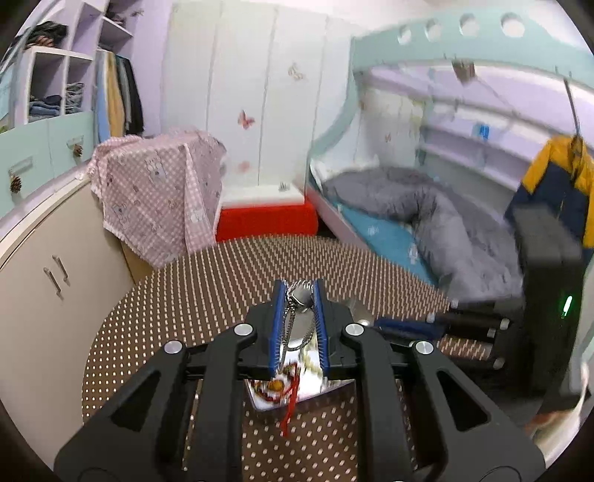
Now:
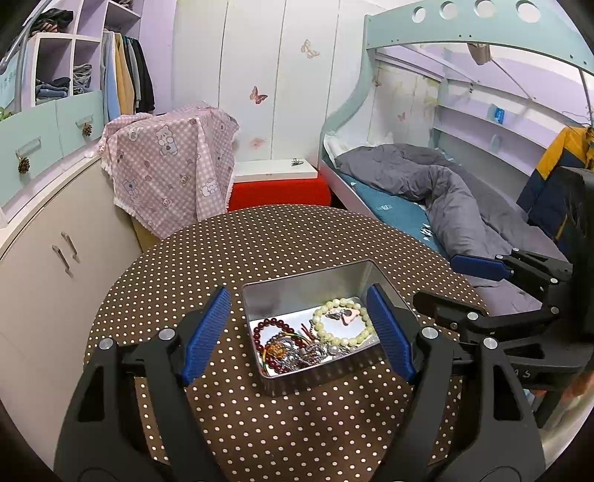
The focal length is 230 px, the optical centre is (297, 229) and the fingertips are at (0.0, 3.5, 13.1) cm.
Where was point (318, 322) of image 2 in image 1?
[305, 355]
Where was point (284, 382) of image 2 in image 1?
[275, 412]
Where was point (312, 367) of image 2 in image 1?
[301, 400]
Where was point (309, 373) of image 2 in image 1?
[299, 404]
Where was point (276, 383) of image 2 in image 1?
[268, 413]
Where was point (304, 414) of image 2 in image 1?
[295, 439]
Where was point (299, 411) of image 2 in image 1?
[289, 437]
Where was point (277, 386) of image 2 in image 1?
[269, 415]
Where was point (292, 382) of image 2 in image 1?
[283, 412]
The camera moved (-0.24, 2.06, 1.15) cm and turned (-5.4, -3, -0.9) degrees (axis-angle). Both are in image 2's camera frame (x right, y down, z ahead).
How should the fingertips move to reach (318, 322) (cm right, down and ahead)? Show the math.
Same point in image 1: (305, 355)
Lens distortion: too large to triangulate
Depth ≈ 23.6 cm
Right of the camera ≈ 2.3 cm
Down from the camera ≈ 10.1 cm
Offset = (right, down, depth) − fingertips = (2.3, 10.1, 23.6) − (0.0, 3.5, 13.1) = (2.3, 6.6, 10.5) cm
Between the fingers? no
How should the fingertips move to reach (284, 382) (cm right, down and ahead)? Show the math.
Same point in image 1: (275, 412)
Lens distortion: too large to triangulate
Depth ≈ 14.2 cm
Right of the camera ≈ -1.0 cm
Down from the camera ≈ 11.3 cm
Offset = (right, down, depth) − fingertips = (-1.0, 11.3, 14.2) − (0.0, 3.5, 13.1) = (-1.0, 7.8, 1.1) cm
Between the fingers? no
